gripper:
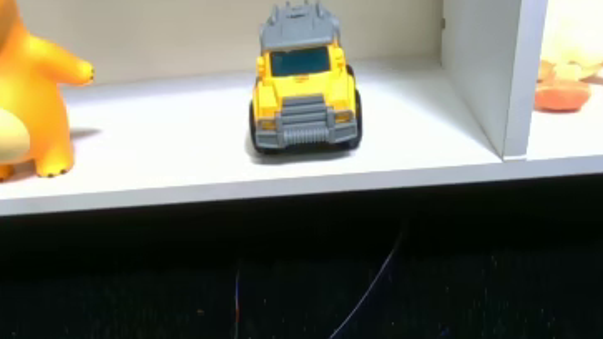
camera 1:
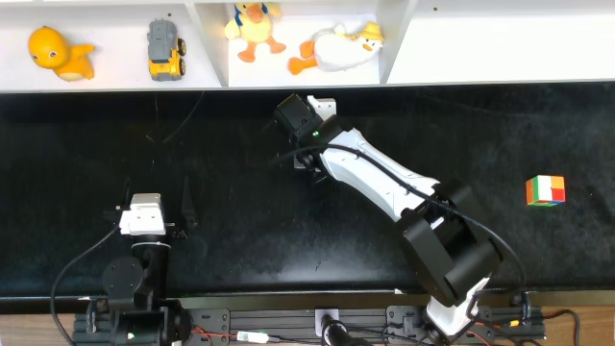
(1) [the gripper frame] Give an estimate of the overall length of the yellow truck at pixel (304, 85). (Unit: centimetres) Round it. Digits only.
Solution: 9
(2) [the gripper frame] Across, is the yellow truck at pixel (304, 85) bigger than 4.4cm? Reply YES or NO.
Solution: YES
